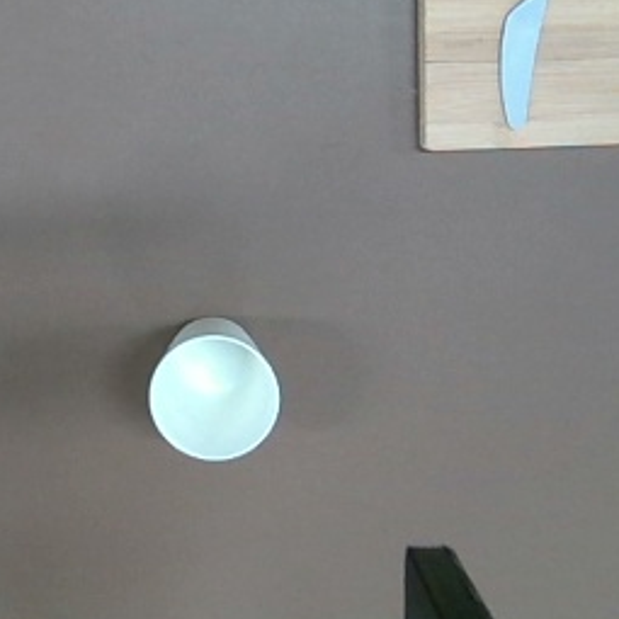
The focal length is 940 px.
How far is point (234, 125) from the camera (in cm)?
60.6
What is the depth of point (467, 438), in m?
0.638
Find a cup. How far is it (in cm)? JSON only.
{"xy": [212, 392], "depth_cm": 57.4}
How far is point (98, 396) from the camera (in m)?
0.636
